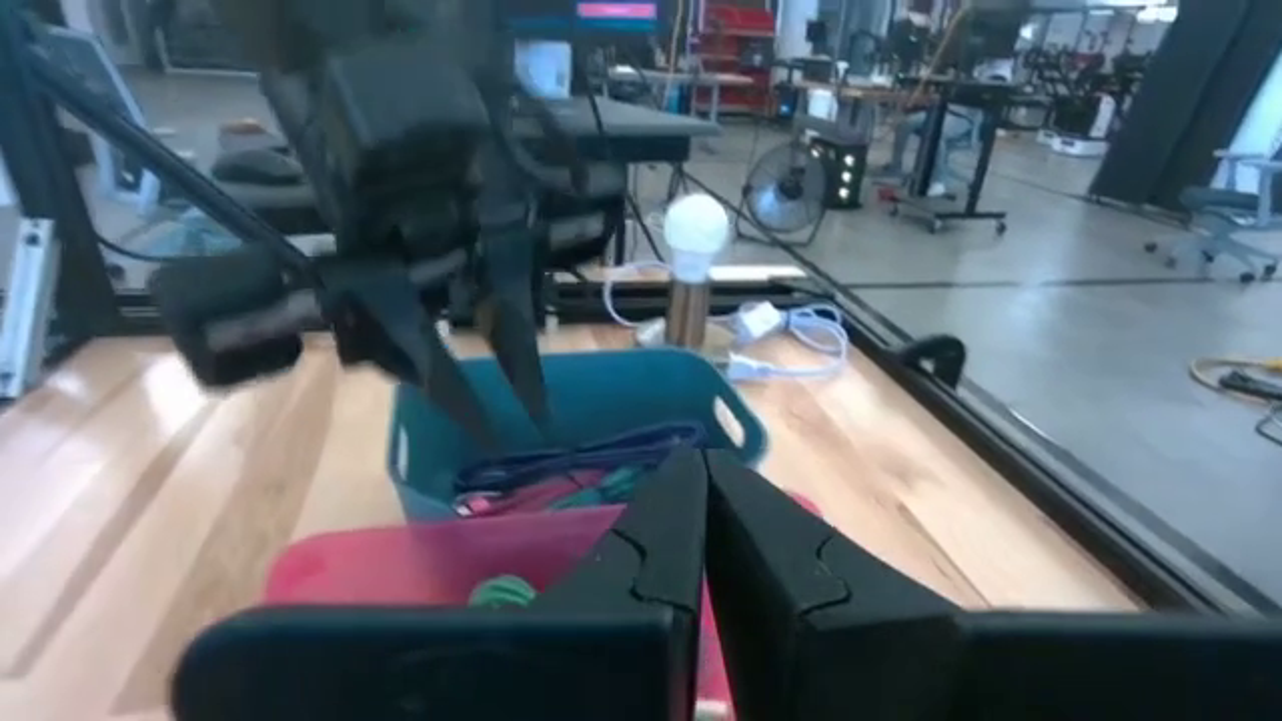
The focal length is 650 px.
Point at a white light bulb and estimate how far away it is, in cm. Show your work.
Location: (696, 221)
Edge pixels: (697, 195), (697, 281)
Size in the image = 281 − 195 = 86 px
Physical size ≈ 7.4 cm
Distance from the camera = focal length × physical size ÷ size in the image = 650 × 7.4 ÷ 86 = 55.9 cm
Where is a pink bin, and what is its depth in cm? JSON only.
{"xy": [421, 563], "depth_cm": 30.1}
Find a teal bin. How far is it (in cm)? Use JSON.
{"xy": [621, 391], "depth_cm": 43.8}
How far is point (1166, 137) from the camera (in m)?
4.174
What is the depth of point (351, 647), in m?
0.035
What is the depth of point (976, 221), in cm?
447.6
